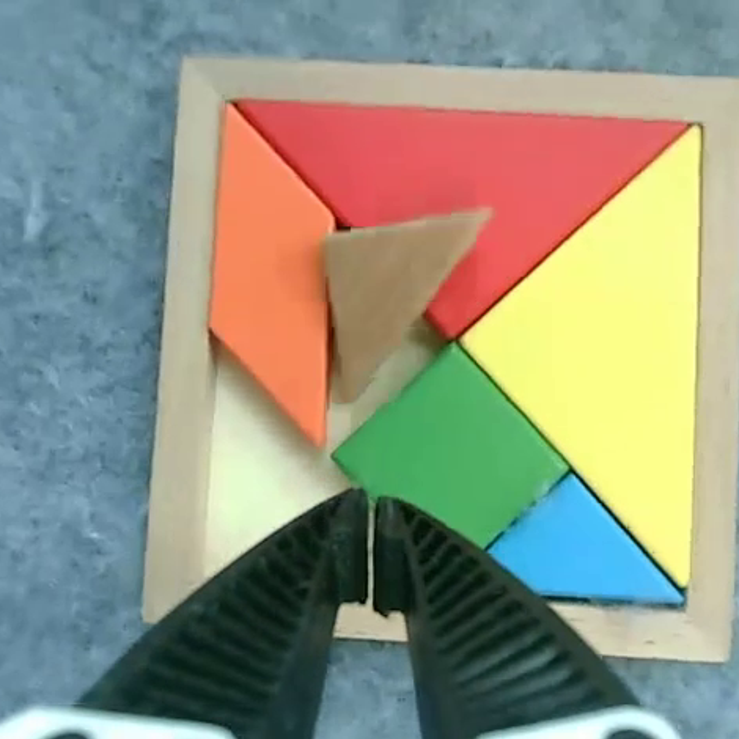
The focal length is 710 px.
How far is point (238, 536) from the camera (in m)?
0.15
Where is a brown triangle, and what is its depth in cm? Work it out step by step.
Location: (387, 282)
Opposite edges: (324, 242), (422, 313)
Size in pixels = sqrt((422 - 324)**2 + (313 - 242)**2) = 121 px
Actual size ~ 2.5 cm
Distance = focal length * actual size / size in pixels = 710 * 2.5 / 121 = 14.7 cm
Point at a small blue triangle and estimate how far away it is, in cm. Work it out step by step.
Location: (576, 552)
Opposite edges: (556, 598), (626, 535)
Size in pixels = sqrt((626 - 556)**2 + (598 - 535)**2) = 94 px
Actual size ~ 1.9 cm
Distance = focal length * actual size / size in pixels = 710 * 1.9 / 94 = 14.4 cm
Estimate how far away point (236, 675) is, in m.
0.08
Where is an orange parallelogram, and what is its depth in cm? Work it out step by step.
Location: (268, 268)
Opposite edges: (212, 272), (324, 278)
Size in pixels = sqrt((324 - 212)**2 + (278 - 272)**2) = 112 px
Actual size ~ 2.4 cm
Distance = focal length * actual size / size in pixels = 710 * 2.4 / 112 = 15.2 cm
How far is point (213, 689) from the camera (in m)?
0.08
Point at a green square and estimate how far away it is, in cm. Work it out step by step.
Location: (450, 447)
Opposite edges: (394, 400), (509, 525)
Size in pixels = sqrt((509 - 394)**2 + (525 - 400)**2) = 170 px
Actual size ~ 3.5 cm
Distance = focal length * actual size / size in pixels = 710 * 3.5 / 170 = 14.6 cm
